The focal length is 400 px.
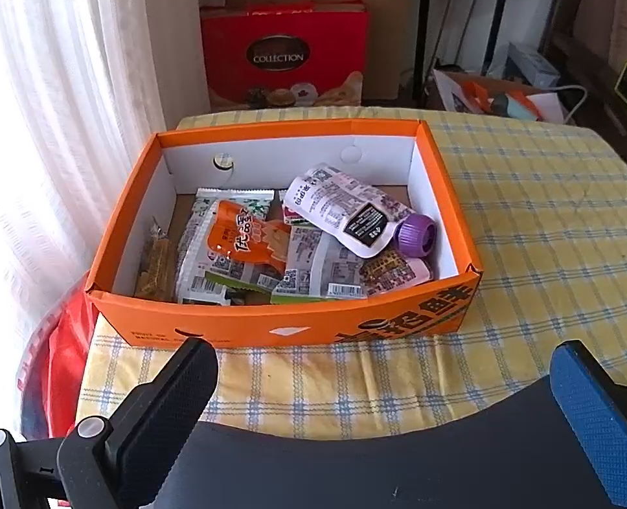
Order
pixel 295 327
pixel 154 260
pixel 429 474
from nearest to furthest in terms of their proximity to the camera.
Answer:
1. pixel 429 474
2. pixel 295 327
3. pixel 154 260

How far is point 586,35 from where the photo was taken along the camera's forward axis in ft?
2.634

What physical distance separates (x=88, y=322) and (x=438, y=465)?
1.325 feet

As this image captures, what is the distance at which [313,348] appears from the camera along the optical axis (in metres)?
0.274

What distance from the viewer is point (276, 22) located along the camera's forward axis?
0.608 m

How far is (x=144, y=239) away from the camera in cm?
30.0

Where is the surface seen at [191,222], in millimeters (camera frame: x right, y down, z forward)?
(-108, -27, 341)

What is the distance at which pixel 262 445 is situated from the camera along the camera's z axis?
20.5 centimetres

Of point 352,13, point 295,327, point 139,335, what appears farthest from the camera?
point 352,13

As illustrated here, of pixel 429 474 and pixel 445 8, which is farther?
pixel 445 8

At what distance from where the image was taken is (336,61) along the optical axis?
0.671 m

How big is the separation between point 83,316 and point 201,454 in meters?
0.306

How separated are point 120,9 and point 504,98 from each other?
2.500 feet

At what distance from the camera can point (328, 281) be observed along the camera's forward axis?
0.873 feet

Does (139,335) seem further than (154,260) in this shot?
No

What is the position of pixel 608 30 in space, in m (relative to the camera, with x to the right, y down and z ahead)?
(0.758, -0.594, 0.715)

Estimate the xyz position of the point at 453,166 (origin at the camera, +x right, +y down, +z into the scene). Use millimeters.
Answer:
(149, -95, 402)

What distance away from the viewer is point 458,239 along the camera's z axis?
242 millimetres

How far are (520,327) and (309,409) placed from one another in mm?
169

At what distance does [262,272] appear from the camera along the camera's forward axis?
11.33 inches

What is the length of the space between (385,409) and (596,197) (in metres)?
0.345

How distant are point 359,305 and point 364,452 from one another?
0.082 m
